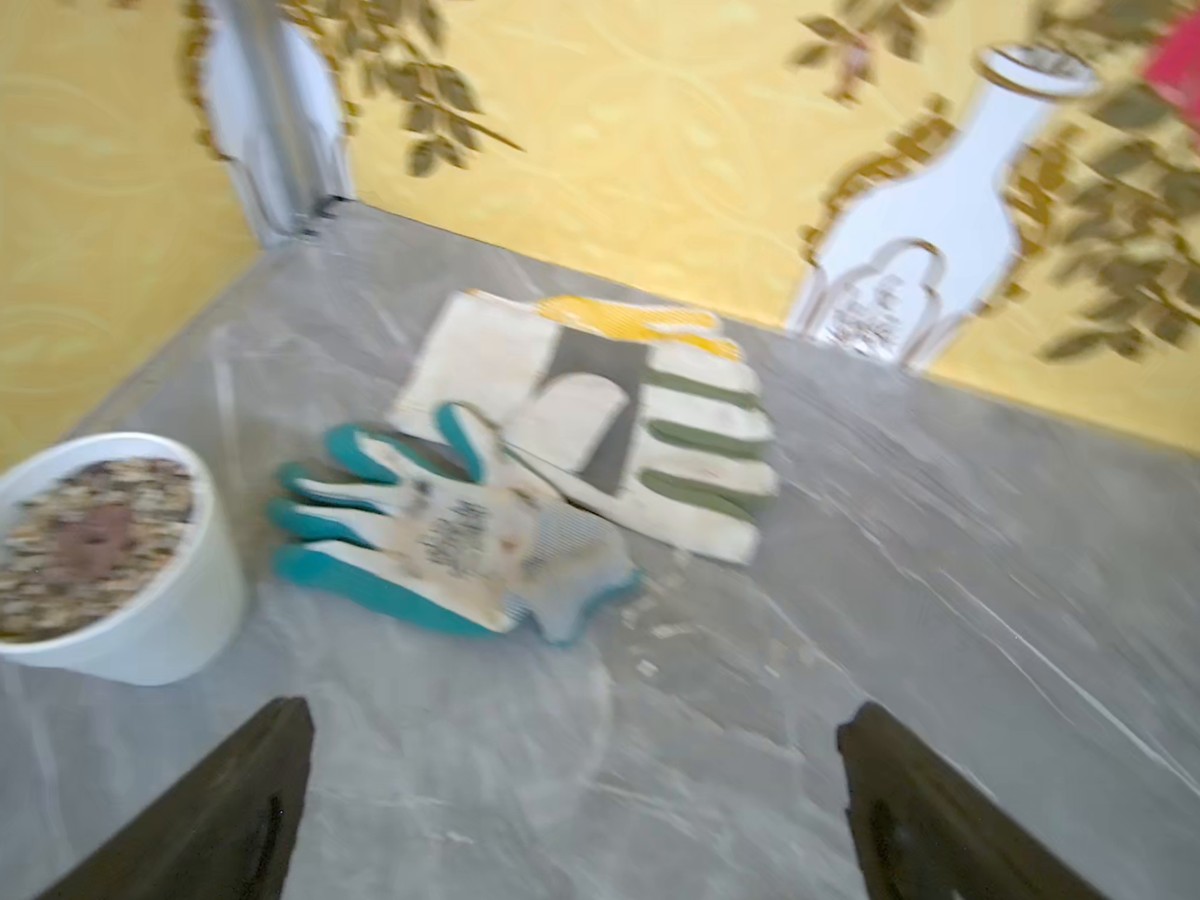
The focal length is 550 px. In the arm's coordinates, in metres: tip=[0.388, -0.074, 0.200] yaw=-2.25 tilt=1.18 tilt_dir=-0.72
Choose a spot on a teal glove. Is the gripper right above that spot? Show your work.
Teal glove: at (463, 555)
Spot straight below the gripper: (523, 847)
Error right in the picture ≈ -0.040 m
Error up in the picture ≈ 0.124 m
Picture right, in the arm's axes = (cos(yaw), sin(yaw)) = (cos(-2.25), sin(-2.25)) = (-0.628, -0.778)
Picture up, in the arm's axes = (-sin(yaw), cos(yaw)) = (0.778, -0.628)
Move = error right × picture right + error up × picture up = -0.040 × (-0.628, -0.778) + 0.124 × (0.778, -0.628) = (0.122, -0.047) m
Goal = tip + move = (0.388, -0.074) + (0.122, -0.047) = (0.510, -0.121) m
Distance to move = √(0.122² + (-0.047)²) = 0.131 m
Lined up (within 0.02 m)? 0.131 ≥ 0.02, so no
